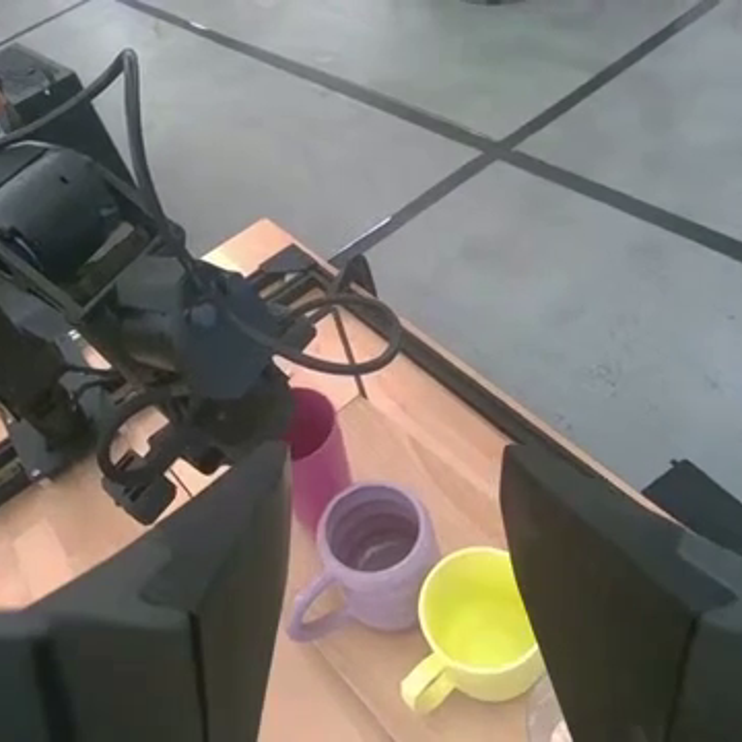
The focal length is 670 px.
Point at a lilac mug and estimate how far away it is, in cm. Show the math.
Position in the image: (378, 549)
Edges: (319, 555), (419, 588)
Size in the image = sqrt((419 - 319)^2 + (588 - 555)^2) = 105 px
Real size ≈ 7.8 cm
Depth = focal length * real size / size in the image = 670 * 7.8 / 105 = 49.8 cm
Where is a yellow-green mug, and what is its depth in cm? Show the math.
Position in the image: (483, 660)
Edges: (453, 552), (474, 697)
Size in the image = sqrt((474 - 453)^2 + (697 - 552)^2) = 147 px
Real size ≈ 10.5 cm
Depth = focal length * real size / size in the image = 670 * 10.5 / 147 = 47.9 cm
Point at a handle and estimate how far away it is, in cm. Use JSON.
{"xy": [423, 689], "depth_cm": 46.8}
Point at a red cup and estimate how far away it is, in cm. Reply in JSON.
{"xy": [318, 462], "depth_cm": 53.5}
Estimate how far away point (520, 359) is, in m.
1.918
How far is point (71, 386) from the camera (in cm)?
82.0
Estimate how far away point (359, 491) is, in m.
0.515
